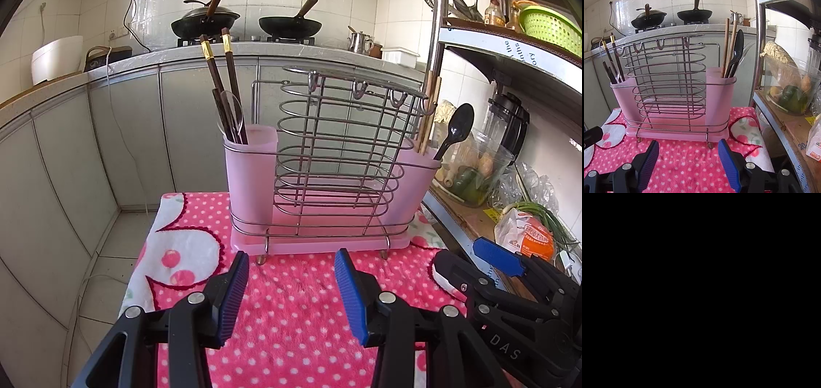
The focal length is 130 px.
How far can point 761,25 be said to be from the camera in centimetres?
37.3

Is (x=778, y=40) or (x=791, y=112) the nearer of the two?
(x=791, y=112)

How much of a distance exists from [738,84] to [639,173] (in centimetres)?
100.6

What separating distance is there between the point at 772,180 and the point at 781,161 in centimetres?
61.3

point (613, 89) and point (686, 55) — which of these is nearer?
point (613, 89)

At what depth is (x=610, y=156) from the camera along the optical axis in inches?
9.17

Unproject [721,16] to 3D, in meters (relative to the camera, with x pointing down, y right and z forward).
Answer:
(-0.899, 0.230, 1.208)

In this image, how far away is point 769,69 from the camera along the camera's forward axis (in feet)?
1.255

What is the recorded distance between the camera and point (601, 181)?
1.90 inches

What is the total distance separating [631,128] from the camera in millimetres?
284

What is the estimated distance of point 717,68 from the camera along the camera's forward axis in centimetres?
25.5

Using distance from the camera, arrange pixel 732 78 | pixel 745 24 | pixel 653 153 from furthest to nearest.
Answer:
pixel 745 24 > pixel 732 78 > pixel 653 153

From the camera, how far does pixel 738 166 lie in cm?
7.4

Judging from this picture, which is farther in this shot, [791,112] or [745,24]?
[745,24]

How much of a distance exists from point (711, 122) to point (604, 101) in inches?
46.47

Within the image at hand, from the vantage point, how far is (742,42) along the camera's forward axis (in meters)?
0.166

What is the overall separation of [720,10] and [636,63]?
105.9 centimetres

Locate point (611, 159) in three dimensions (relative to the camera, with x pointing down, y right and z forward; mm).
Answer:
(155, -230, 227)

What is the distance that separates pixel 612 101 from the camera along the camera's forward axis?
0.990 m

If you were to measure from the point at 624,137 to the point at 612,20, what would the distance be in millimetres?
1590

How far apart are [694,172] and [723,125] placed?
11.9 centimetres

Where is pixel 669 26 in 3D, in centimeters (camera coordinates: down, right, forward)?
(-80.3, -34.9, 122.3)

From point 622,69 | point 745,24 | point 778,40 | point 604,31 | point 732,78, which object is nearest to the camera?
point 732,78
